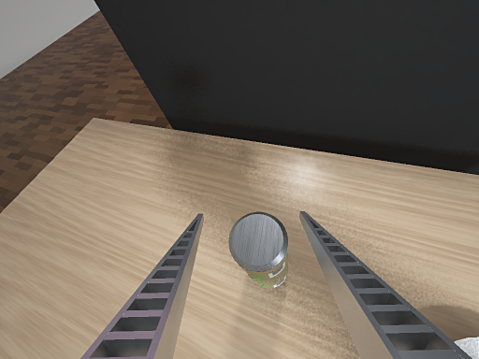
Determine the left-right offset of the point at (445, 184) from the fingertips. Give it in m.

Right 0.294 metres.

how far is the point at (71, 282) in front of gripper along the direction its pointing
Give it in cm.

9.9 centimetres.

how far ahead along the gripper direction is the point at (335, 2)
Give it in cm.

31.8 centimetres.

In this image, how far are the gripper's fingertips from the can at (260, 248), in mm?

29 millimetres.

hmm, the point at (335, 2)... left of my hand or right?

Right.

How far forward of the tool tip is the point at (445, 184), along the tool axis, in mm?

127 millimetres.

